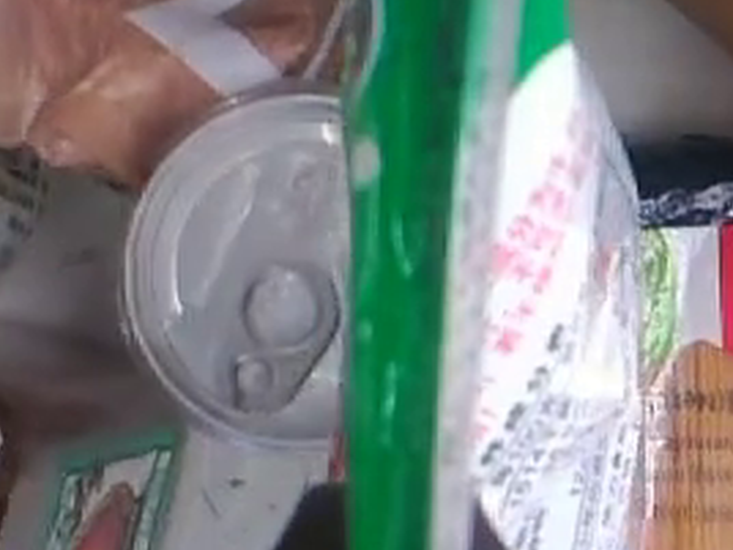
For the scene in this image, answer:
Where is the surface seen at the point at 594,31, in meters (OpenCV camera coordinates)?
(0.062, -0.066, 0.367)

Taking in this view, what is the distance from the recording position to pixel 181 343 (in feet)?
0.870

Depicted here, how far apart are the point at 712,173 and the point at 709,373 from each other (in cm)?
5.1

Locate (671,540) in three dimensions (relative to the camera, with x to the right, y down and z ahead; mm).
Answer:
(78, 68, 344)

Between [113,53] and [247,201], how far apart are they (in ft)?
0.166

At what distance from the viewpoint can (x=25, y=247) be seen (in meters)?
0.376

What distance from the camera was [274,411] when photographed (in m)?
0.264

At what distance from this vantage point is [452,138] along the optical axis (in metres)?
0.088

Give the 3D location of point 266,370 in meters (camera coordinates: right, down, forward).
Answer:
(-0.020, 0.019, 0.264)

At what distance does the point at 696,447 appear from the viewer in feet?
1.126

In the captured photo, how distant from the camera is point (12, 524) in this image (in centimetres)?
27.2

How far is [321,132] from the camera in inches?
10.24

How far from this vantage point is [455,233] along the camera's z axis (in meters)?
0.089

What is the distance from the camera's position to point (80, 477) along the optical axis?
0.985 feet
